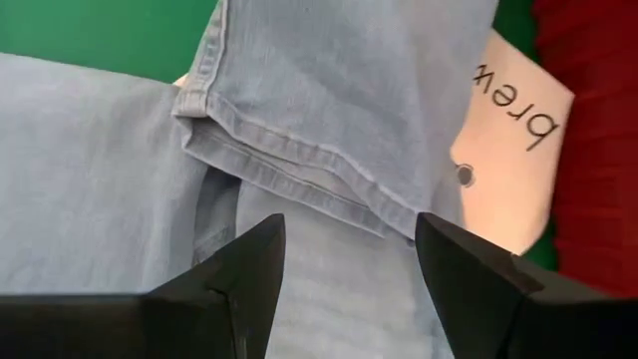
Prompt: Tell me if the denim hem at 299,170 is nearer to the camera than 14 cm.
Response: no

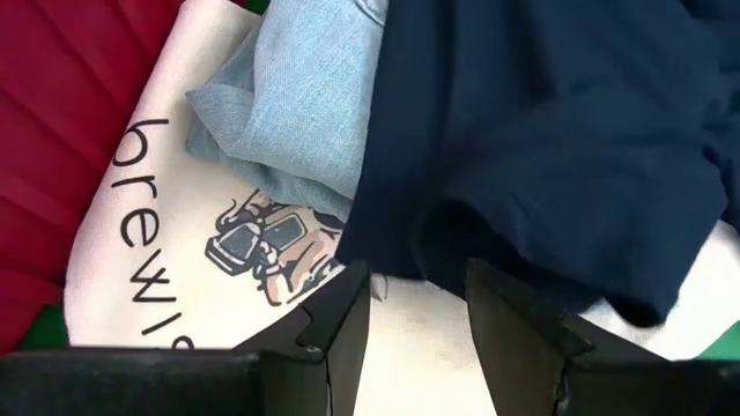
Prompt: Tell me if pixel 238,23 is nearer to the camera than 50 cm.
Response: yes

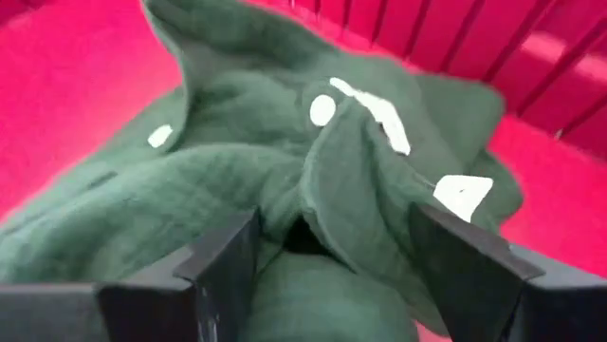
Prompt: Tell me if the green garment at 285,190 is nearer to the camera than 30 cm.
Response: yes

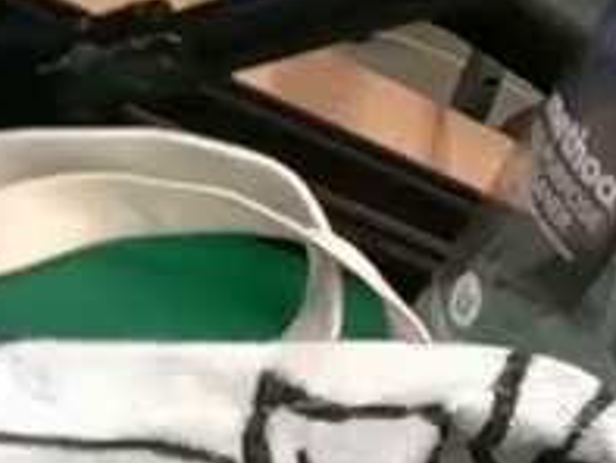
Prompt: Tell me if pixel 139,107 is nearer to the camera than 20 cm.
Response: no

